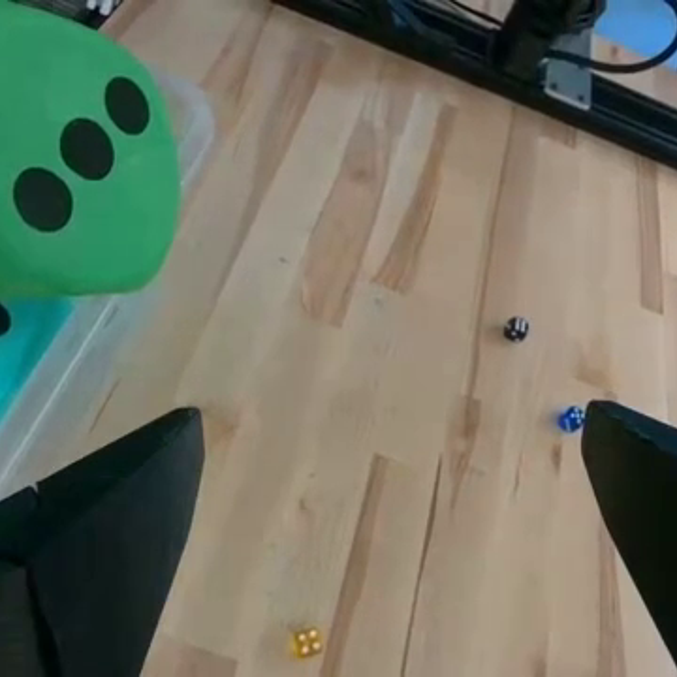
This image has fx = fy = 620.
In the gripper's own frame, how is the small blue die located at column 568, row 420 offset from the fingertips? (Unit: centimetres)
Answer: 15 centimetres right; 16 centimetres down; 29 centimetres forward
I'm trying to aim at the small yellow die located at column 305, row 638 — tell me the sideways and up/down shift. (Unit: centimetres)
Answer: 3 centimetres left; 21 centimetres down
